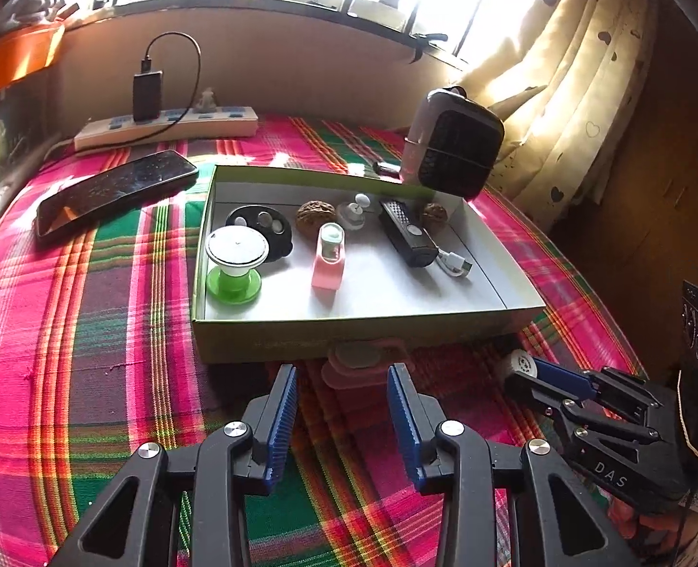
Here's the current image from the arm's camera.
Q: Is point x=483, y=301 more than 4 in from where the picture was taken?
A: yep
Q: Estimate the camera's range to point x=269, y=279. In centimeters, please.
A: roughly 18.0 cm
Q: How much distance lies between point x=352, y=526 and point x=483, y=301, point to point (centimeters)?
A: roughly 19.8 cm
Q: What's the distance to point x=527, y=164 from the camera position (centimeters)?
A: roughly 65.8 cm
